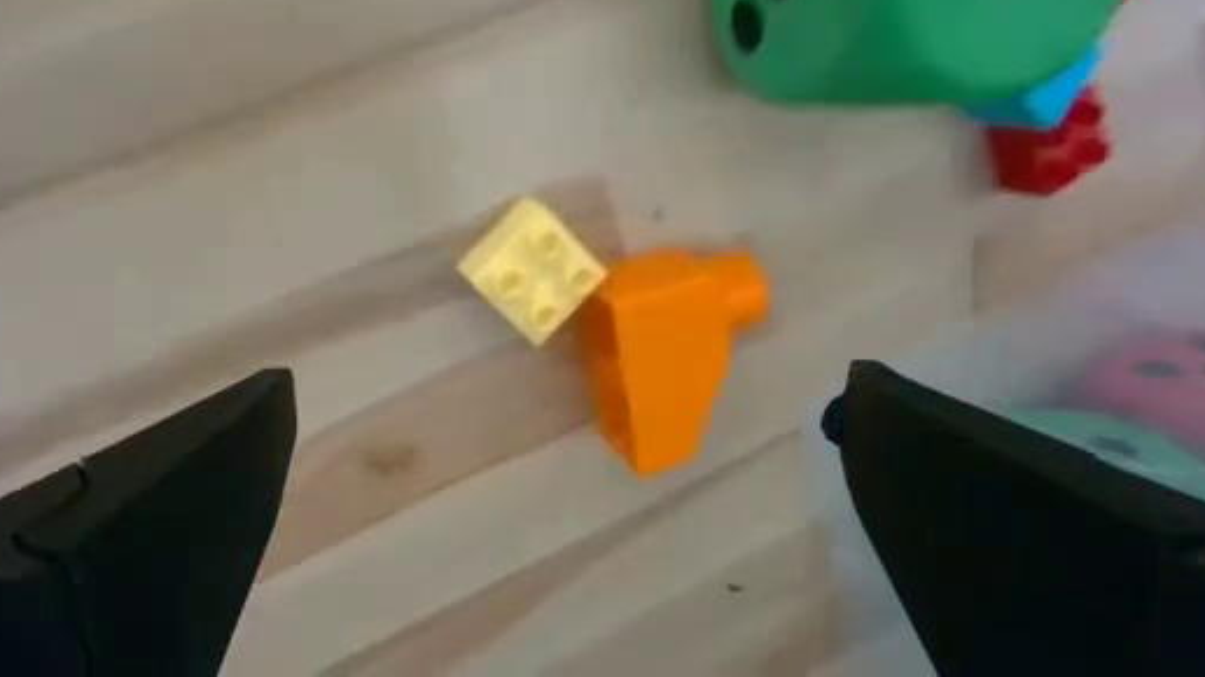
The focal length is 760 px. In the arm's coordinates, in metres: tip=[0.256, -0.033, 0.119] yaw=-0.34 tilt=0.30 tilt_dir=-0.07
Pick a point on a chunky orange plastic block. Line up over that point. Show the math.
Chunky orange plastic block: at (671, 304)
Going straight down, the gripper lands at: (405, 216)
Gap right in the image ≈ 0.075 m
Gap up in the image ≈ -0.026 m
Image right, in the arm's axes = (cos(yaw), sin(yaw)) = (cos(-0.34), sin(-0.34)) = (0.943, -0.333)
Image up, in the arm's axes = (-sin(yaw), cos(yaw)) = (0.333, 0.943)
Move = gap right * image right + gap up * image up = 0.075 * (0.943, -0.333) + (-0.026) * (0.333, 0.943) = (0.062, -0.049) m
Goal = tip + move = (0.256, -0.033) + (0.062, -0.049) = (0.318, -0.082) m
Distance to move = sqrt(0.062^2 + (-0.049)^2) = 0.079 m
Lined up to begin with (within 0.02 m)? 0.079 >= 0.02, so no
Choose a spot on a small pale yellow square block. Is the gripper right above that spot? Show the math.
Small pale yellow square block: at (531, 269)
Going straight down, the gripper lands at: (405, 216)
Gap right in the image ≈ 0.034 m
Gap up in the image ≈ -0.015 m
Image right, in the arm's axes = (cos(yaw), sin(yaw)) = (cos(-0.34), sin(-0.34)) = (0.943, -0.333)
Image up, in the arm's axes = (-sin(yaw), cos(yaw)) = (0.333, 0.943)
Move = gap right * image right + gap up * image up = 0.034 * (0.943, -0.333) + (-0.015) * (0.333, 0.943) = (0.027, -0.025) m
Goal = tip + move = (0.256, -0.033) + (0.027, -0.025) = (0.283, -0.058) m
Distance to move = sqrt(0.027^2 + (-0.025)^2) = 0.037 m
Lined up (within 0.02 m)? 0.037 >= 0.02, so no
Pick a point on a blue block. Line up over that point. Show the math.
Blue block: at (1035, 108)
Going straight down, the gripper lands at: (405, 216)
Gap right in the image ≈ 0.210 m
Gap up in the image ≈ 0.030 m
Image right, in the arm's axes = (cos(yaw), sin(yaw)) = (cos(-0.34), sin(-0.34)) = (0.943, -0.333)
Image up, in the arm's axes = (-sin(yaw), cos(yaw)) = (0.333, 0.943)
Move = gap right * image right + gap up * image up = 0.210 * (0.943, -0.333) + 0.030 * (0.333, 0.943) = (0.208, -0.042) m
Goal = tip + move = (0.256, -0.033) + (0.208, -0.042) = (0.464, -0.075) m
Distance to move = sqrt(0.208^2 + (-0.042)^2) = 0.212 m
Lined up to begin with (within 0.02 m)? 0.212 >= 0.02, so no
